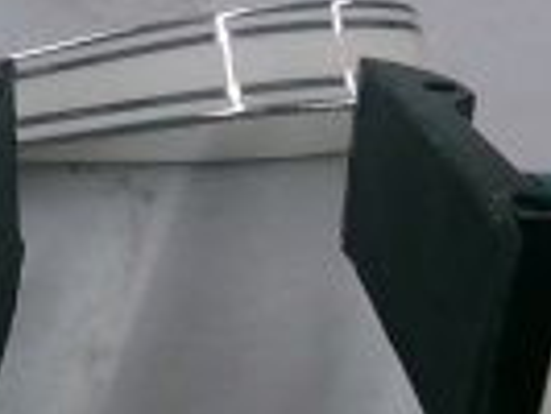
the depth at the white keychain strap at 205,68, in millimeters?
128 mm
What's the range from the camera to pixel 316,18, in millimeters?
121 mm
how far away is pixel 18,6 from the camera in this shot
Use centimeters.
14.0 cm
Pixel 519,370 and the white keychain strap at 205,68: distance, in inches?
2.5 in
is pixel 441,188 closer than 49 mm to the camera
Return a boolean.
false
